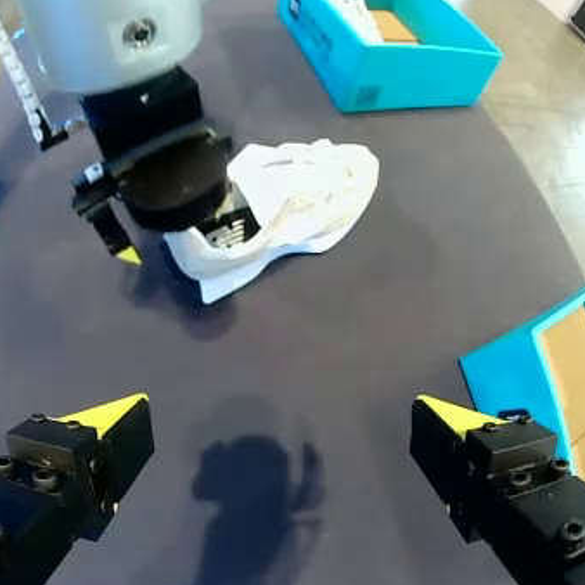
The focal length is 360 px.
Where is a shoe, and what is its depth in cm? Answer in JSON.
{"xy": [300, 198], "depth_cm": 36.5}
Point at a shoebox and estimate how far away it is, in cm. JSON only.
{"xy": [438, 68], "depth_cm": 48.6}
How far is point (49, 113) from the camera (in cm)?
50.5
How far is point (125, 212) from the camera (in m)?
0.444
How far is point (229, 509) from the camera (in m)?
0.325
